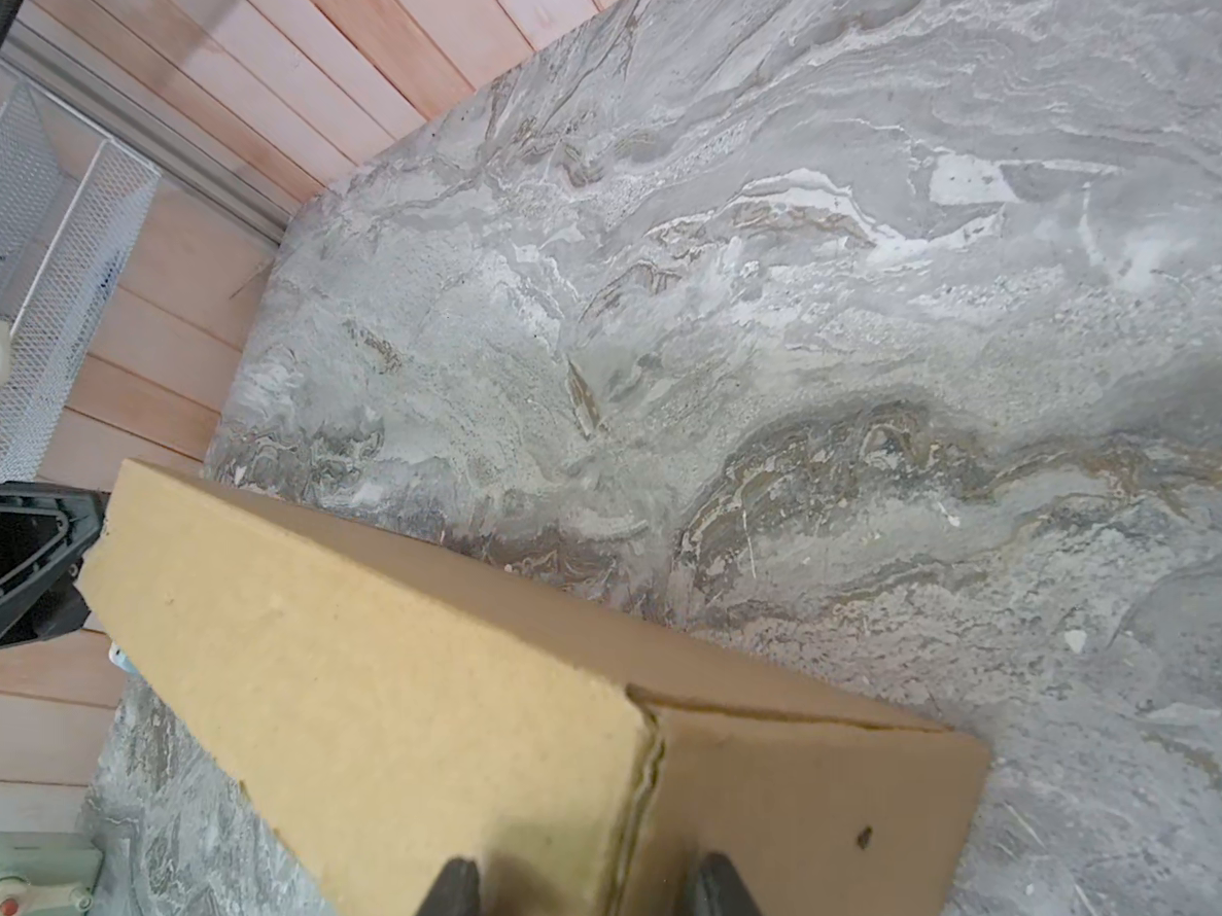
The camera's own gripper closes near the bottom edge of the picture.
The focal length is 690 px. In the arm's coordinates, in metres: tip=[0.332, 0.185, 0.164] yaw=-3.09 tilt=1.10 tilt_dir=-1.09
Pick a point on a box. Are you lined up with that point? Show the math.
Box: pixel (429, 708)
Spot straight below the gripper: (575, 894)
Error right in the picture ≈ -0.024 m
Error up in the picture ≈ 0.025 m
Picture right, in the arm's axes = (cos(yaw), sin(yaw)) = (cos(-3.09), sin(-3.09)) = (-0.999, -0.052)
Picture up, in the arm's axes = (-sin(yaw), cos(yaw)) = (0.052, -0.999)
Move = error right * picture right + error up * picture up = -0.024 * (-0.999, -0.052) + 0.025 * (0.052, -0.999) = (0.025, -0.024) m
New position = tip + move = (0.332, 0.185) + (0.025, -0.024) = (0.357, 0.161) m
Distance to move = sqrt(0.025^2 + (-0.024)^2) = 0.035 m
Lined up (within 0.02 m)? 0.035 >= 0.02, so no
